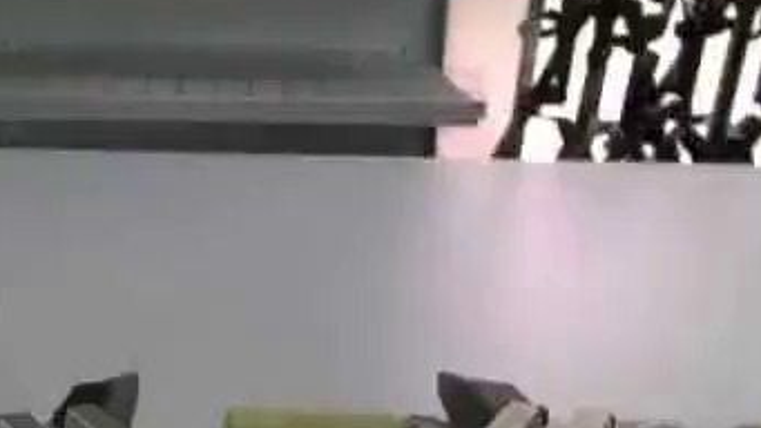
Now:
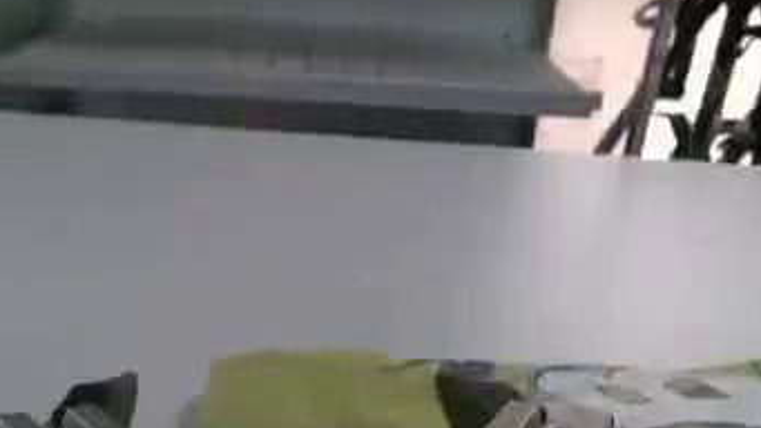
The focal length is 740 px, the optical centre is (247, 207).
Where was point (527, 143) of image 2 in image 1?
[429, 153]
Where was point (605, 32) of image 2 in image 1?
[495, 45]
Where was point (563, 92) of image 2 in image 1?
[458, 103]
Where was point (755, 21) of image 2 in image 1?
[620, 30]
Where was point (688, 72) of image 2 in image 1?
[568, 79]
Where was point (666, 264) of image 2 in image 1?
[502, 251]
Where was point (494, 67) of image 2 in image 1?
[390, 83]
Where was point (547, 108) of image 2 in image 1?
[444, 118]
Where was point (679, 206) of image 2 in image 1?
[524, 201]
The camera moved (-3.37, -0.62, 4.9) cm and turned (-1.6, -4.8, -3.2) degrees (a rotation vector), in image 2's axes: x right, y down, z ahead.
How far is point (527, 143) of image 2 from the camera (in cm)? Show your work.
Same point in image 1: (429, 153)
Lens distortion: small
With the camera's turn undone = (429, 153) rotated by (1.6, 4.8, 3.2) degrees = (500, 143)
Disparity in x = 500 - 527 = -27 px
Pixels from centre = 500 - 247 = 253 px
Depth = (focal length · move right - pixels from centre · move ahead) / disparity = (740 · (-3.37) - 253 · 4.9) / (-27) = (-2493.8 - 1239.7) / (-27) = -3733.5 / (-27) = 138.3 cm
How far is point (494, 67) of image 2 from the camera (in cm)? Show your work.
Same point in image 1: (390, 83)
Lens distortion: small
With the camera's turn undone = (390, 83) rotated by (1.6, 4.8, 3.2) degrees = (464, 69)
Disparity in x = 464 - 494 = -30 px
Pixels from centre = 464 - 247 = 217 px
Depth = (focal length · move right - pixels from centre · move ahead) / disparity = (740 · (-3.37) - 217 · 4.9) / (-30) = (-2493.8 - 1063.3) / (-30) = -3557.1 / (-30) = 118.6 cm
